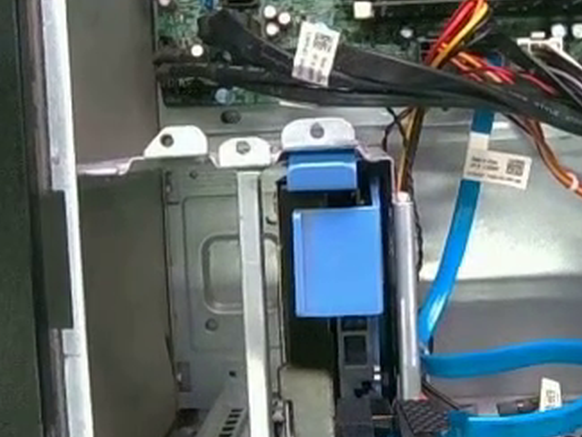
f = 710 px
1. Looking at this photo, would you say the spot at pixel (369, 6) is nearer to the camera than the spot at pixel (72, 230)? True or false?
false
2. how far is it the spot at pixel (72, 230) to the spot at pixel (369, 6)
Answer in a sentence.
Measured in 3D, the distance from the spot at pixel (72, 230) to the spot at pixel (369, 6) is 16.4cm.
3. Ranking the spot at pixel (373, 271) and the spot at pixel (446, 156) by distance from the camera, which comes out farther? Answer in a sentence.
For the spot at pixel (373, 271) versus the spot at pixel (446, 156), the deeper object is the spot at pixel (446, 156).
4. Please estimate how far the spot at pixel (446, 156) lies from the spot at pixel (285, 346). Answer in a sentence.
The segment joining the spot at pixel (446, 156) and the spot at pixel (285, 346) has a length of 16.6cm.
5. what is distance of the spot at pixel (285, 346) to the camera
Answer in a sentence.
The camera is separated from the spot at pixel (285, 346) by 18.0cm.
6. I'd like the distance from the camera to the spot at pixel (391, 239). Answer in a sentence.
In camera coordinates, the spot at pixel (391, 239) has a depth of 18.4cm.
